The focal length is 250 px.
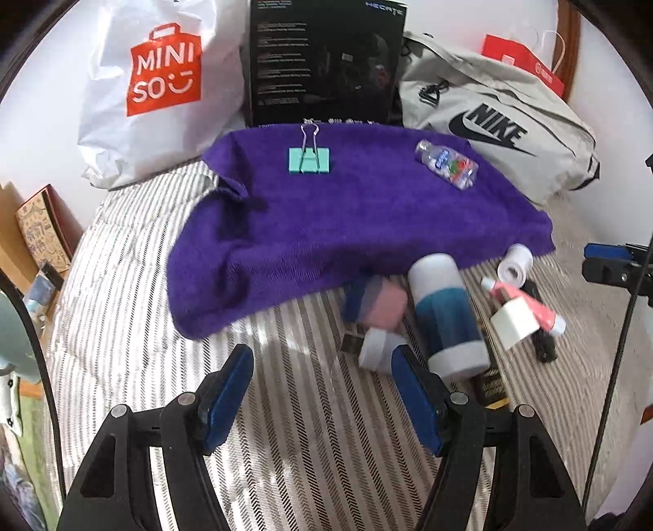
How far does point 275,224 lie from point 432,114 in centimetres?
30.8

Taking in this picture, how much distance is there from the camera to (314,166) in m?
0.233

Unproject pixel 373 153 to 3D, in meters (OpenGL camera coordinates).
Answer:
(0.063, 0.160, -0.276)

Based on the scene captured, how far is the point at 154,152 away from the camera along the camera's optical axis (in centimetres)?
21.1

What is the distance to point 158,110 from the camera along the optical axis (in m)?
0.171

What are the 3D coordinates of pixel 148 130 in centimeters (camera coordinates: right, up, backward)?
(-18.8, 16.5, -18.5)

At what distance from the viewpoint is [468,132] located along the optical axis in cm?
27.1

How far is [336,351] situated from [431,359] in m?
0.054

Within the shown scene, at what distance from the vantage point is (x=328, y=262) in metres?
0.143

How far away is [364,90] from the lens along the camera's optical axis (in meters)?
0.272

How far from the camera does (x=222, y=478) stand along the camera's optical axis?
9.2 cm

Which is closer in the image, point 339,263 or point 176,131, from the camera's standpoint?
point 339,263

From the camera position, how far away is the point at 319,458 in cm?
10.4

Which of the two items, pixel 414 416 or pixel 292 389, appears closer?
pixel 414 416

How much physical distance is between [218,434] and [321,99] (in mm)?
368

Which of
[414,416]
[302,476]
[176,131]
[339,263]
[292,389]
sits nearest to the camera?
[414,416]

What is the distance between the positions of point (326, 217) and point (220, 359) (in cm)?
13.3
